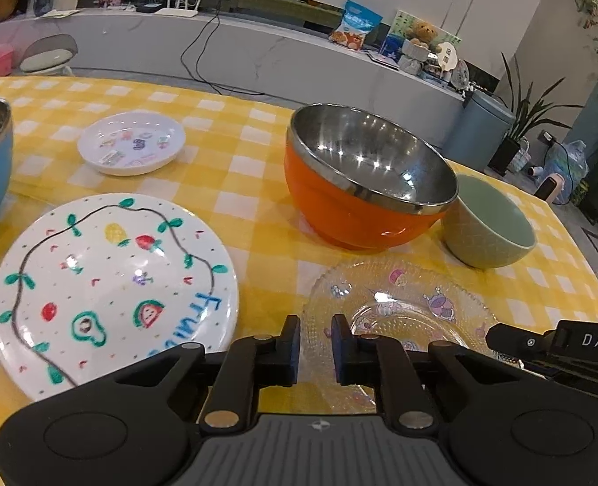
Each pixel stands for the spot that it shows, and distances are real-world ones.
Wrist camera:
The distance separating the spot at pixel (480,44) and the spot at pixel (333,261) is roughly one hundred seventy-nine centimetres.
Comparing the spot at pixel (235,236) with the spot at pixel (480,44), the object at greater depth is the spot at pixel (480,44).
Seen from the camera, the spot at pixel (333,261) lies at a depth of twenty-two centimetres.
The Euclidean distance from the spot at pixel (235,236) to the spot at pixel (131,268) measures seven centimetres.
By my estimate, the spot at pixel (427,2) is one hundred twenty-one centimetres from the camera.
